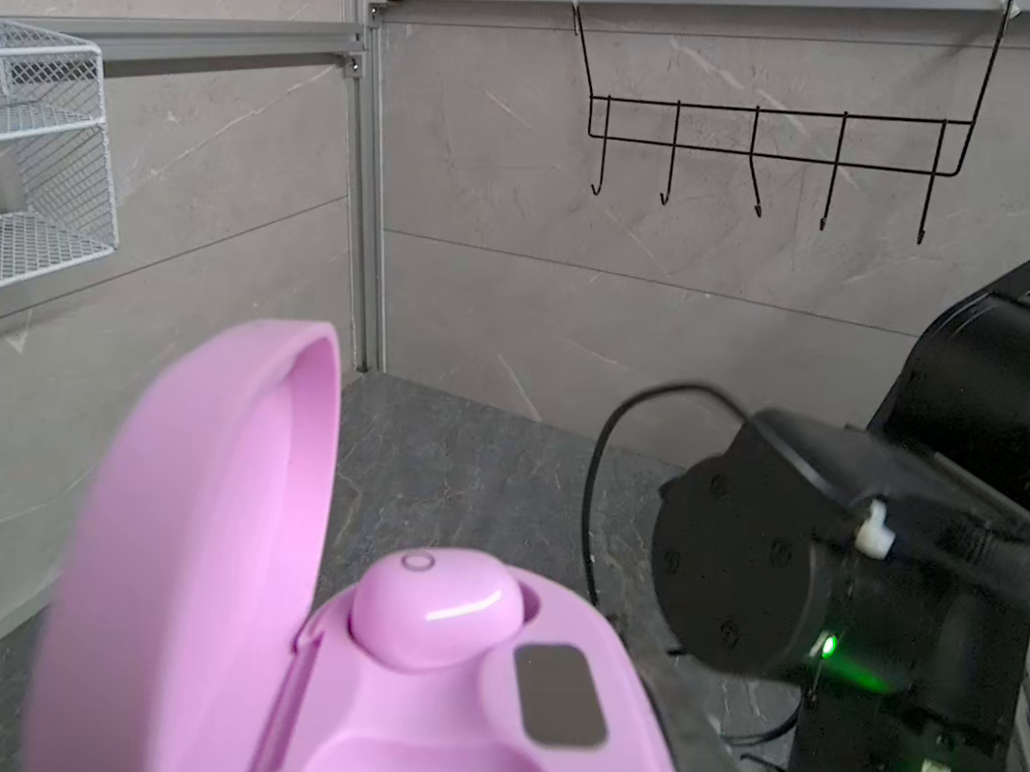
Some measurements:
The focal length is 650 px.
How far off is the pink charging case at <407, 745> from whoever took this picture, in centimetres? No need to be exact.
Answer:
7
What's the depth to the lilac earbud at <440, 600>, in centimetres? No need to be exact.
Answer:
8
